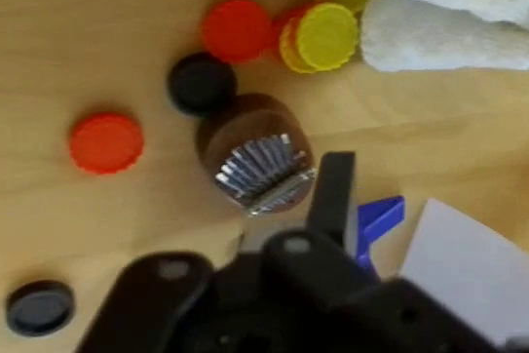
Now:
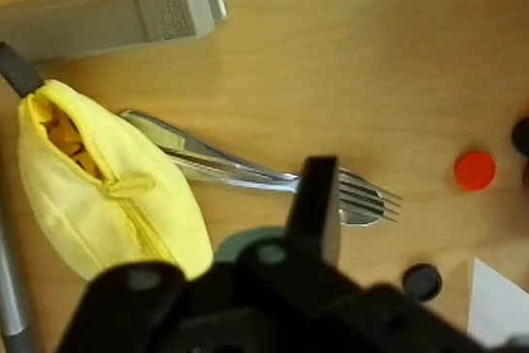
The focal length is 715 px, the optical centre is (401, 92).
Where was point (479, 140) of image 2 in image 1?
[110, 95]
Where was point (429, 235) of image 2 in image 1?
[42, 242]
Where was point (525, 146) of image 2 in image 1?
[193, 100]
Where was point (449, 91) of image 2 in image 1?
[31, 20]
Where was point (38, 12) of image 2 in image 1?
out of view
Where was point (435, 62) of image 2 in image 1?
out of view
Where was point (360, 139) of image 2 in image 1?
out of view
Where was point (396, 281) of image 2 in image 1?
out of view
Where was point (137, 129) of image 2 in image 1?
out of view
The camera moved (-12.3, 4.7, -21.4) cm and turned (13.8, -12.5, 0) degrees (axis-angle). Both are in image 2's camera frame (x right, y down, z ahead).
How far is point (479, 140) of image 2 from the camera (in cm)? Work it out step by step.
Match in image 1: (110, 95)
Lens distortion: small
With the camera's turn undone = (110, 95) rotated by (-13.8, 12.5, 0) degrees = (274, 266)
Disparity in x = 274 − 479 = -205 px
Pixels from centre = 274 − 401 = -127 px
Depth = (focal length × move right − pixels from centre × move ahead) ÷ disparity = (715 × (-12.3) − (-127) × (-21.4)) ÷ (-205) = (-8794.5 − 2717.8) ÷ (-205) = -11512.3 ÷ (-205) = 56.2 cm
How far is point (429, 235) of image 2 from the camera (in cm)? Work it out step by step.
Match in image 1: (42, 242)
Lens distortion: small
With the camera's turn undone = (42, 242) rotated by (-13.8, 12.5, 0) degrees = (201, 414)
Disparity in x = 201 − 429 = -228 px
Pixels from centre = 201 − 401 = -200 px
Depth = (focal length × move right − pixels from centre × move ahead) ÷ disparity = (715 × (-12.3) − (-200) × (-21.4)) ÷ (-228) = (-8794.5 − 4280) ÷ (-228) = -13074.5 ÷ (-228) = 57.3 cm
